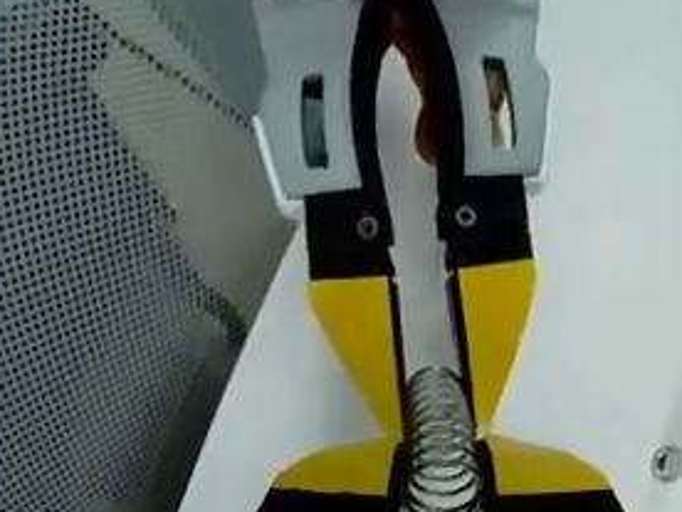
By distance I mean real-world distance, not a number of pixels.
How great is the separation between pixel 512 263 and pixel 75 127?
0.540ft

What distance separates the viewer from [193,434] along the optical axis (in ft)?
0.908

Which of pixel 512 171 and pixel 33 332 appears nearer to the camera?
pixel 512 171

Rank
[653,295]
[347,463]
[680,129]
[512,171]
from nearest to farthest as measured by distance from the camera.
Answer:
[347,463], [512,171], [653,295], [680,129]

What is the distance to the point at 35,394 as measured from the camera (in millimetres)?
184

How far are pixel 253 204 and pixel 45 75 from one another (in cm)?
14.1

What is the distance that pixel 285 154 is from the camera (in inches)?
5.24

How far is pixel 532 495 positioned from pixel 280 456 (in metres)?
0.160

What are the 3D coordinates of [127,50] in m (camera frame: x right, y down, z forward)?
(-0.089, -0.080, 0.188)

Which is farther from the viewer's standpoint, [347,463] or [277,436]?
[277,436]

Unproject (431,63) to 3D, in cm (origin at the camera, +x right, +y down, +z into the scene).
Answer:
(2.5, -5.6, 14.2)

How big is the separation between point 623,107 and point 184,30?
0.766 ft

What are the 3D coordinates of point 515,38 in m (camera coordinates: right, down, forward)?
(0.046, -0.059, 0.127)

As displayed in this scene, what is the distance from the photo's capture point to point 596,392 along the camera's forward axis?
0.669 ft

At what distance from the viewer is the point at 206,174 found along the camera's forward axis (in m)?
0.246

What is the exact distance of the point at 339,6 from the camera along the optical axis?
5.09 inches

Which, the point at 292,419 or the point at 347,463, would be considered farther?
the point at 292,419

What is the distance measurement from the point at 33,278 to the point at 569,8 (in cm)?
33.3

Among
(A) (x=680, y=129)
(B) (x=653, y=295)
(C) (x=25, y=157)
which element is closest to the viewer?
(C) (x=25, y=157)

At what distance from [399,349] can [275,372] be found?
11.3 cm

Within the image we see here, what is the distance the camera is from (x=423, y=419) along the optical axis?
0.417 ft

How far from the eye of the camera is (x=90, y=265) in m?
0.201

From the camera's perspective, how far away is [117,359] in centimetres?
22.1
